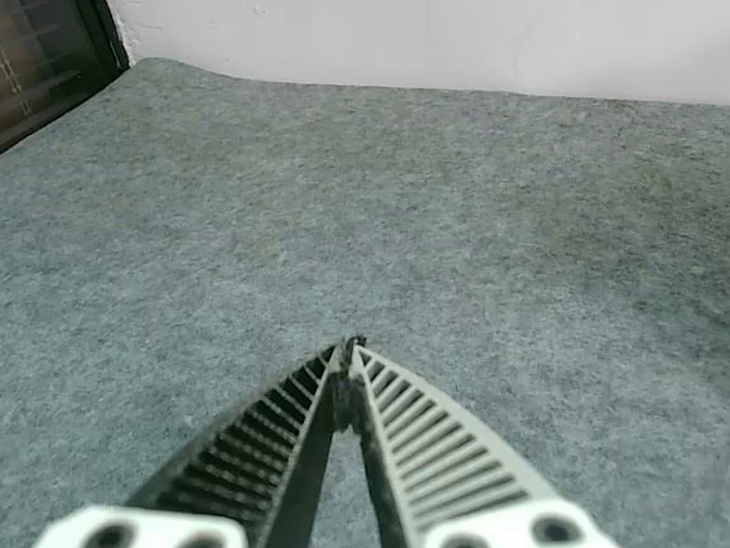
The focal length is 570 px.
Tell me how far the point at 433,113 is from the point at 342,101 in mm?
80

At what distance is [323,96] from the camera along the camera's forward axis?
478 millimetres

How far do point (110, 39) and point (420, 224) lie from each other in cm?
41.1

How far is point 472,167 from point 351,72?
0.574 ft

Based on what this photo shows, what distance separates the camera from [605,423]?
0.747 ft

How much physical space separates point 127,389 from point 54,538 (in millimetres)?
212

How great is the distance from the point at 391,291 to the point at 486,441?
0.203 m

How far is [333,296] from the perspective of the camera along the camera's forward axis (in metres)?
0.301

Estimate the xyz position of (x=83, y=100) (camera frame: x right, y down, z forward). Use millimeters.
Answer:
(-291, -179, 589)

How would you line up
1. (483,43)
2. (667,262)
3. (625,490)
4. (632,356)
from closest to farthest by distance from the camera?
(625,490), (632,356), (667,262), (483,43)

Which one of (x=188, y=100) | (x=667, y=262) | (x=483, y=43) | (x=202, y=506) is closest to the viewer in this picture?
(x=202, y=506)

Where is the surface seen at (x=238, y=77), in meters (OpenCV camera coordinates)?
(-0.118, -0.183, 0.532)

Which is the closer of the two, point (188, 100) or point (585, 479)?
point (585, 479)

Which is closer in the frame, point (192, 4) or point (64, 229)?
point (64, 229)

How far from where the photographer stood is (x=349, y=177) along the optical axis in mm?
383

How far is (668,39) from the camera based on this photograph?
38.3 cm

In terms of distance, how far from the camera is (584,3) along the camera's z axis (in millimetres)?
387

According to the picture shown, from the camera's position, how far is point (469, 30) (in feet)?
1.405

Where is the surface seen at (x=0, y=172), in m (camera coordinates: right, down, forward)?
(-0.285, -0.079, 0.446)

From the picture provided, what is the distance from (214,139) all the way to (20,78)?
0.239 meters

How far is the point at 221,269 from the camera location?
0.328 metres

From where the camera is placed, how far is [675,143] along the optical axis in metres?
0.367

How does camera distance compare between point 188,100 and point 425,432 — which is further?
point 188,100
